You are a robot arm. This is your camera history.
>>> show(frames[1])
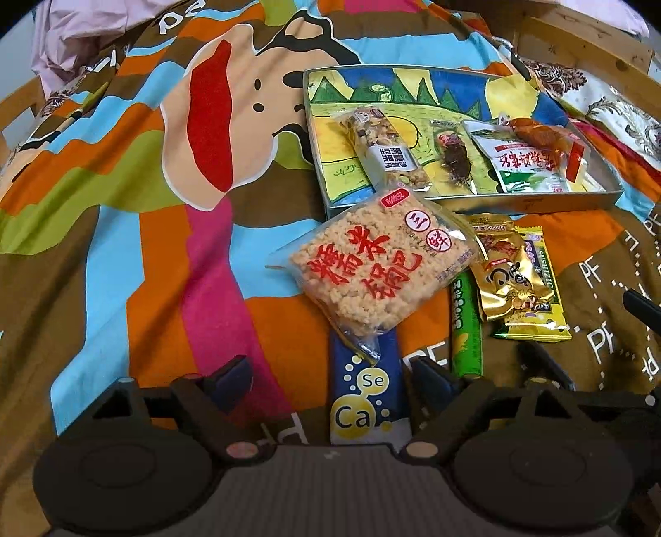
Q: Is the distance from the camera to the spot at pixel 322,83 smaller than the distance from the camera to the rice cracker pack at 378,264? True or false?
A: False
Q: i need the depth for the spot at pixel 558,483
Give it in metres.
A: 0.039 metres
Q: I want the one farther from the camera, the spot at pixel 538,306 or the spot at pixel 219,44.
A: The spot at pixel 219,44
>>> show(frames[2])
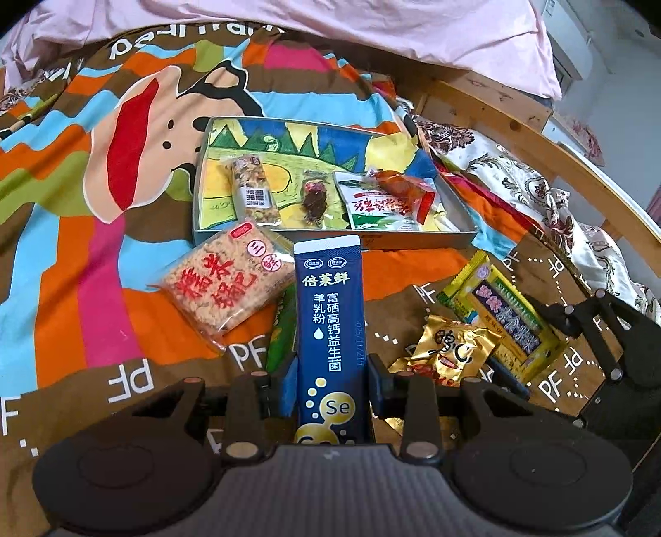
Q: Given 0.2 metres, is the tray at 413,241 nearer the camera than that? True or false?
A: False
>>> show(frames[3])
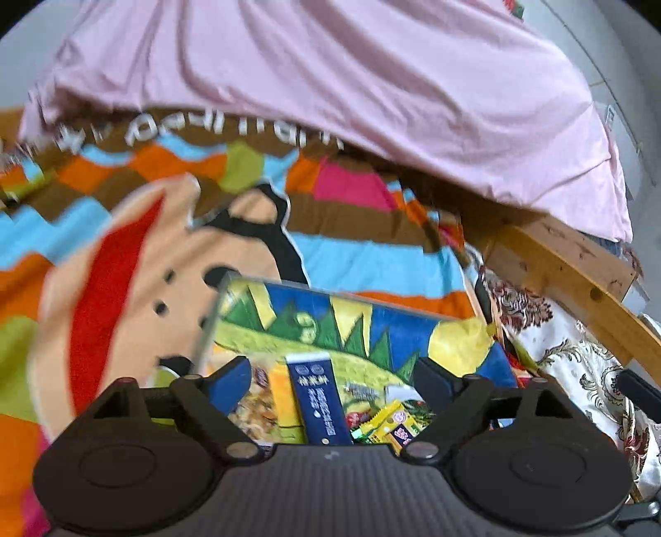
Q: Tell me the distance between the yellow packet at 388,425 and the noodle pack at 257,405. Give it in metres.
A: 0.112 metres
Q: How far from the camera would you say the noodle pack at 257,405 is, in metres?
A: 0.218 metres
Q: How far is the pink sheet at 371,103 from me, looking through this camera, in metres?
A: 0.496 metres
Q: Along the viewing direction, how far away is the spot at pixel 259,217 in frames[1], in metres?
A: 0.217 metres
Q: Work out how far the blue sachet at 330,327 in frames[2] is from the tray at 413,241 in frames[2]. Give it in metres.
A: 0.247 metres
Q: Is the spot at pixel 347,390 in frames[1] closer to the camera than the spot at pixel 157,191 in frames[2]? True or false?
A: True
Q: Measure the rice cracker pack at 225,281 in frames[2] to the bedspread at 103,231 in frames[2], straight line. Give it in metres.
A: 0.123 metres
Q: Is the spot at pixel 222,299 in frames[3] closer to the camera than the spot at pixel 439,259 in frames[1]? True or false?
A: False
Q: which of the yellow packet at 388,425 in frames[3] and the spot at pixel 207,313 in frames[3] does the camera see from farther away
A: The spot at pixel 207,313 in frames[3]
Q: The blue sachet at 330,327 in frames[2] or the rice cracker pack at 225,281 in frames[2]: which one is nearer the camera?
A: The blue sachet
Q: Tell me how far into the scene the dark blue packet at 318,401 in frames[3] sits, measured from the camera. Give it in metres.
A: 0.260 metres
